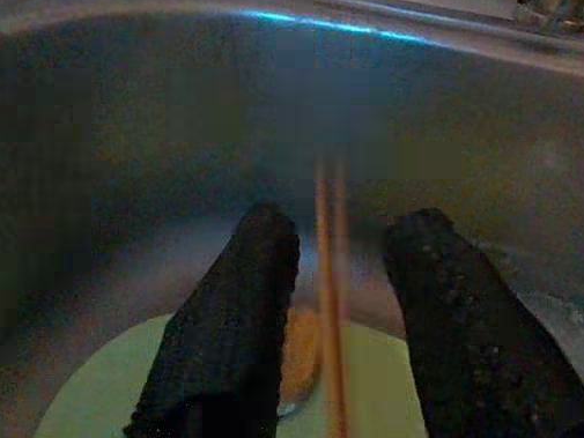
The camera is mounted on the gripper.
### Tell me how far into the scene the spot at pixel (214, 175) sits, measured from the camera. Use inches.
11.4

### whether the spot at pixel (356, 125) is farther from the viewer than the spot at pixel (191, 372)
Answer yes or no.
Yes.

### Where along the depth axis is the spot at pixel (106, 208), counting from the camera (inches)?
10.5

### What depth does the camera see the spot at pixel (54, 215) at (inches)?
9.5

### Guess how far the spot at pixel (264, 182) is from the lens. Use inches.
11.6

